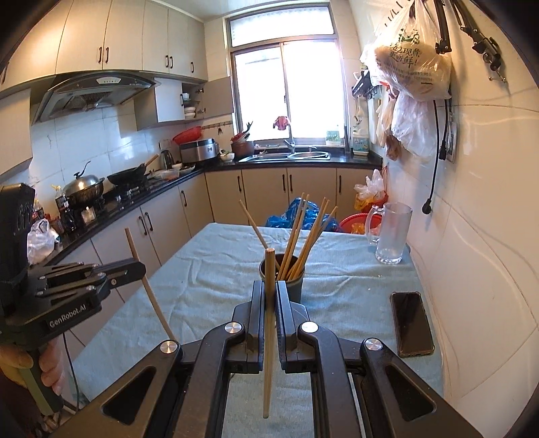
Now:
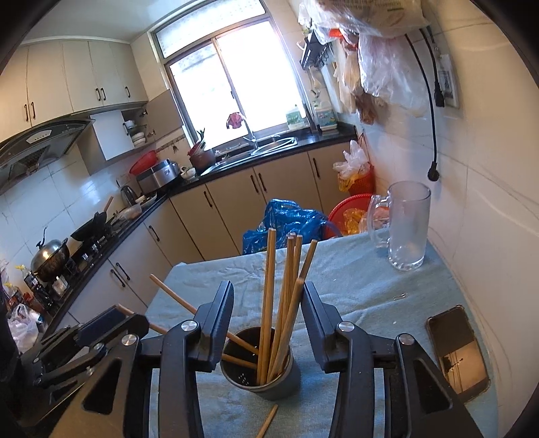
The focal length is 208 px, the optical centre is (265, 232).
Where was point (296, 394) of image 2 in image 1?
hidden
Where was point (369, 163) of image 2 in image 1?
[385, 192]
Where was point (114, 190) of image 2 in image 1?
[152, 150]
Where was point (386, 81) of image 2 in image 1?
[409, 131]
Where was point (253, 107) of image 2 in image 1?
[300, 115]
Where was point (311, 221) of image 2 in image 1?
[326, 220]
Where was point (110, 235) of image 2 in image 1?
[144, 187]
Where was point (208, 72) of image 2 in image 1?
[269, 72]
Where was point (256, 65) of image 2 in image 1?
[313, 79]
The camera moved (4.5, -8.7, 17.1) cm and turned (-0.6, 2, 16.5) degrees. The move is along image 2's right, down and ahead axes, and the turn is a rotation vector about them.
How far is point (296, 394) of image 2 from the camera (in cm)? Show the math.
Same point in image 1: hidden, so can't triangulate
Depth by eye ≈ 22.1 cm
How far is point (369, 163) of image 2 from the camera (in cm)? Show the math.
Same point in image 1: (385, 192)
Lens distortion: too large to triangulate
Depth by eye ≈ 98.4 cm
